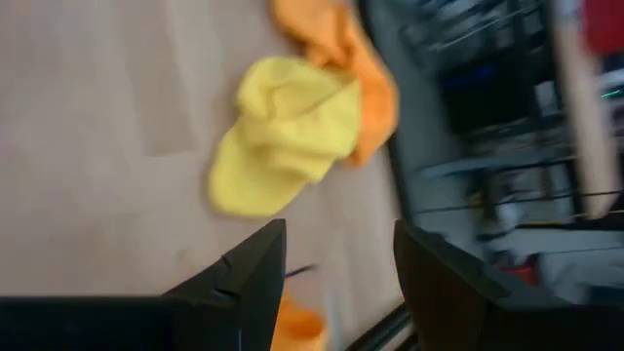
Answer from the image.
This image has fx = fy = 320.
1. Is the towel at <293, 132> left or right of the robot hand?
A) left
B) right
A
2. For pointing straight at the orange cloth at <319, 20>, is the needed shift up or down in the camera frame?
A) up
B) down
A
3. If the end effector travels 0.1 m straight along where it's pointed, does it stop short of the towel at <293, 132>?
A) No
B) Yes
B
